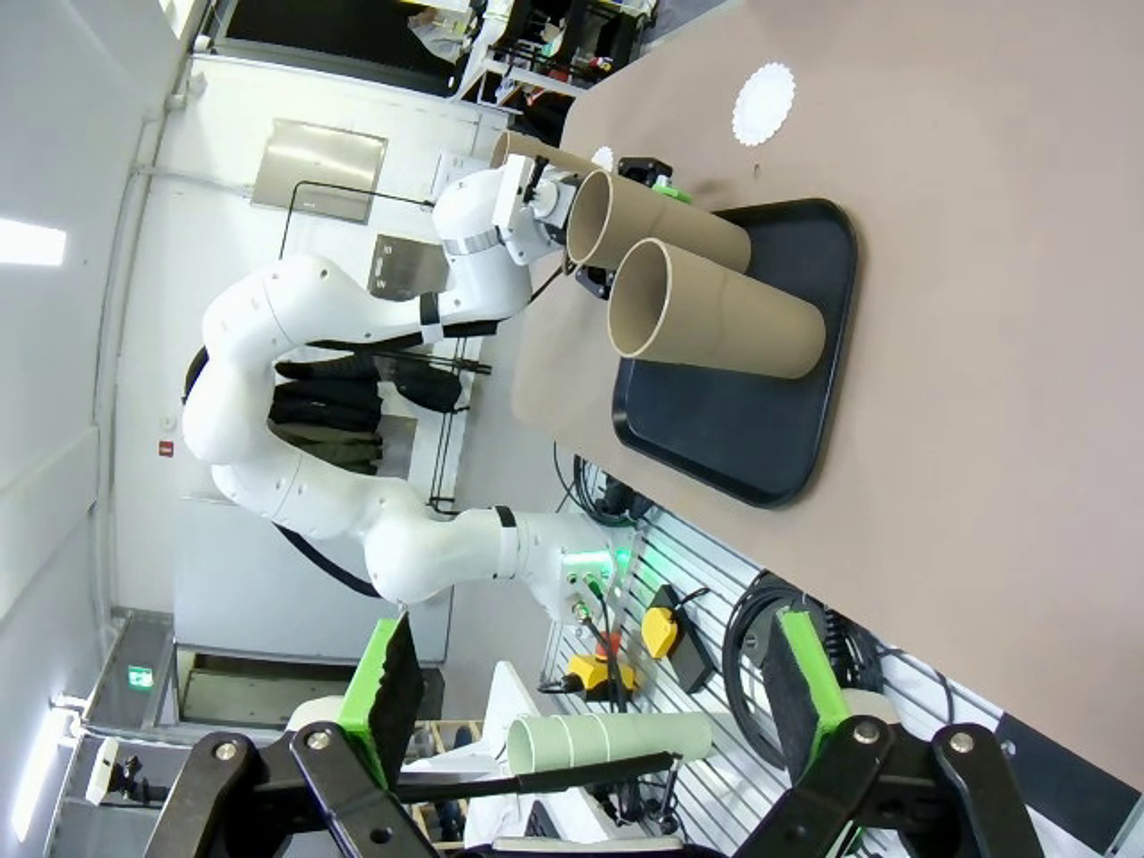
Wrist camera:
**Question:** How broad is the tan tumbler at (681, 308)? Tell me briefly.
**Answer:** Maybe 72 mm.

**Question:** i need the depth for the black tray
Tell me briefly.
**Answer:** Roughly 570 mm.

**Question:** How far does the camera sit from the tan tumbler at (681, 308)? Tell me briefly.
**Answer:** The tan tumbler at (681, 308) sits about 414 mm away.

